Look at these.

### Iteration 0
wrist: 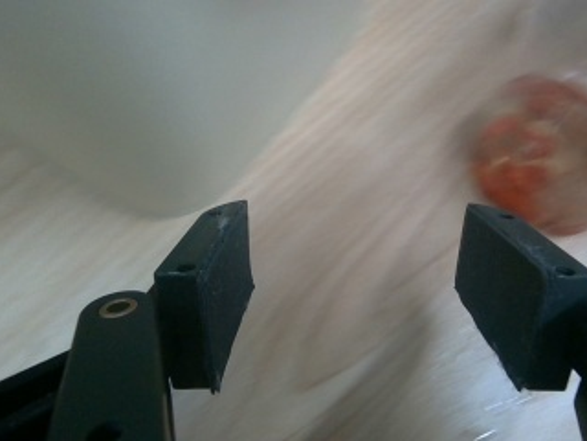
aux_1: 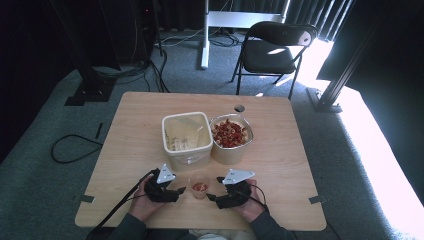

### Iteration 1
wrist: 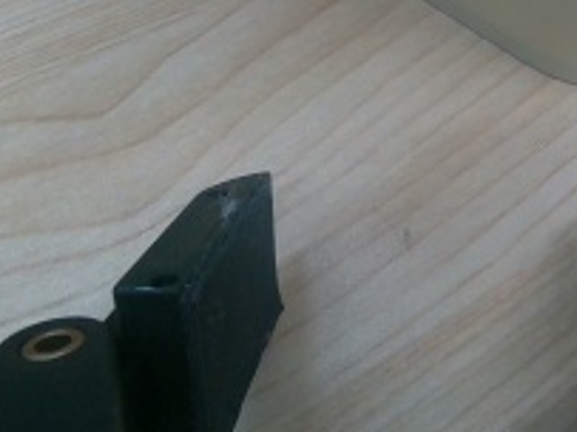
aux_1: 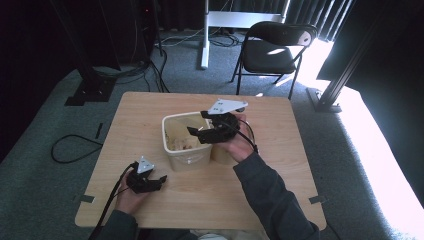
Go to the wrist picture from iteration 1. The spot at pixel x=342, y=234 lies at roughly 4.4 inches from the camera.
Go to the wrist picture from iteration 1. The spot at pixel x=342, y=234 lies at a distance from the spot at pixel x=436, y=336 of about 1.0 inches.
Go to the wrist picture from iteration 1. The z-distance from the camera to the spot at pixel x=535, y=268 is 4.1 inches.
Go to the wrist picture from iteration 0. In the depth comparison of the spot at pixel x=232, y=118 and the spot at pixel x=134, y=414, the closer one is the spot at pixel x=134, y=414.
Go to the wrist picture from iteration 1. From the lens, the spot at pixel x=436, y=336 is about 4.0 inches away.
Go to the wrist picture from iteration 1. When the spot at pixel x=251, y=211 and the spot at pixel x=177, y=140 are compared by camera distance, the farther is the spot at pixel x=177, y=140.
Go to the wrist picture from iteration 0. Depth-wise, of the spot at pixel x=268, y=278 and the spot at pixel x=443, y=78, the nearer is the spot at pixel x=268, y=278.
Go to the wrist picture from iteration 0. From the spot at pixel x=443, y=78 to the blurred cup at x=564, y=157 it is 2.2 inches.
